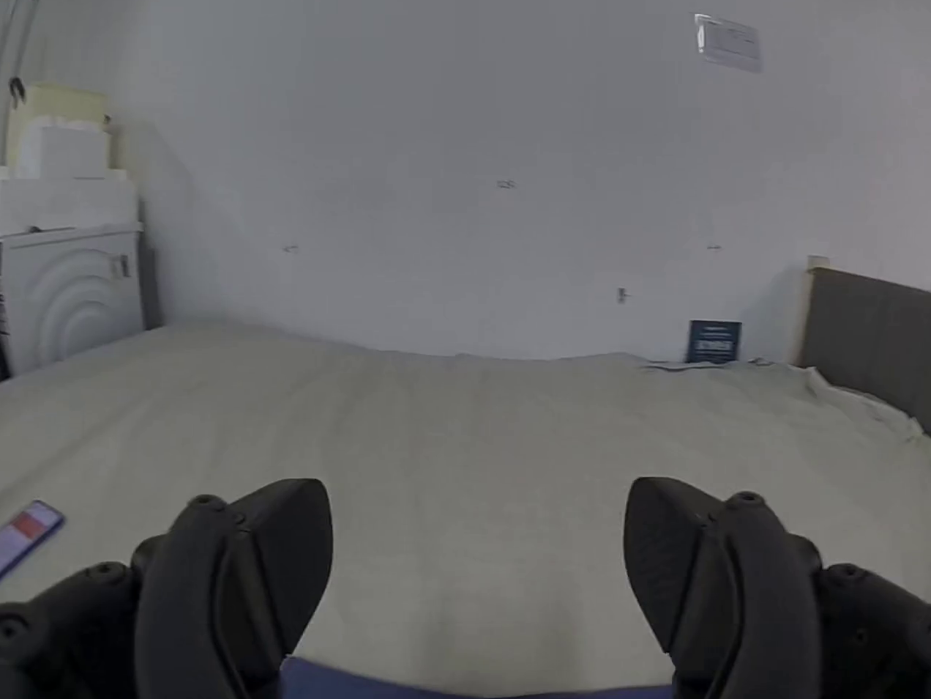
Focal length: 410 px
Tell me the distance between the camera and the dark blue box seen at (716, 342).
111.0 centimetres
